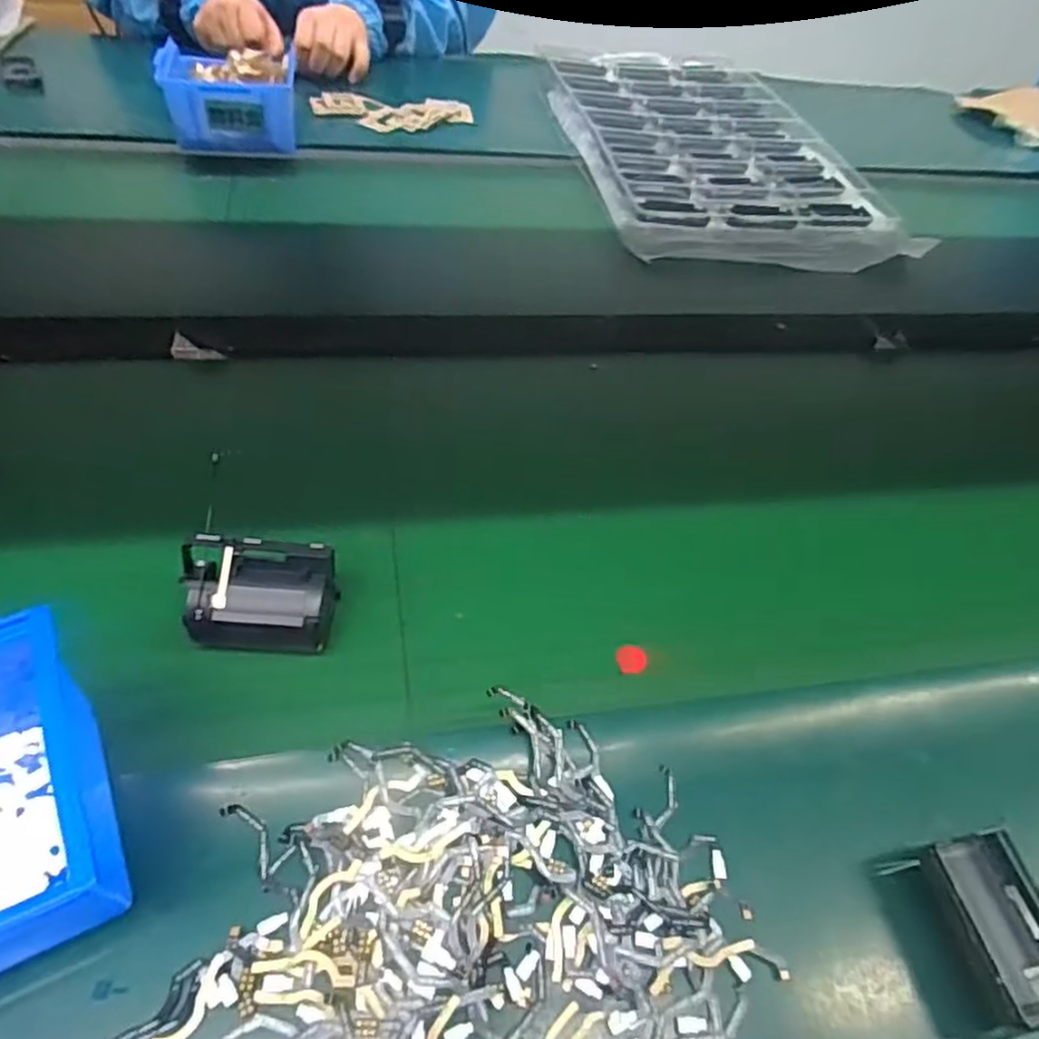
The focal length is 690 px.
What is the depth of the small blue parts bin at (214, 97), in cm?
70.1
